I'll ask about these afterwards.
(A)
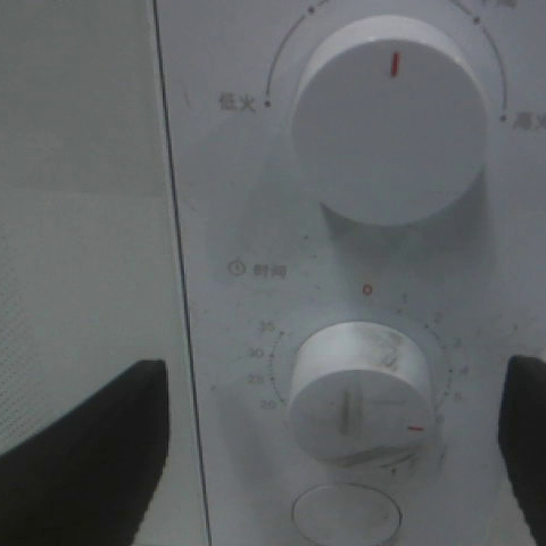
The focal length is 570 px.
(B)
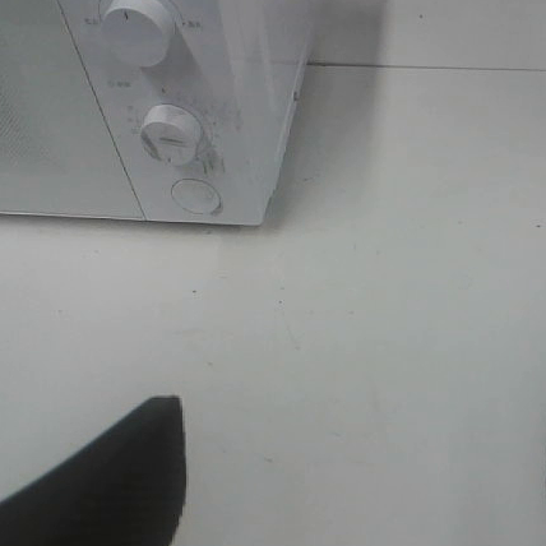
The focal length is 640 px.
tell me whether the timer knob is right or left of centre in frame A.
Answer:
right
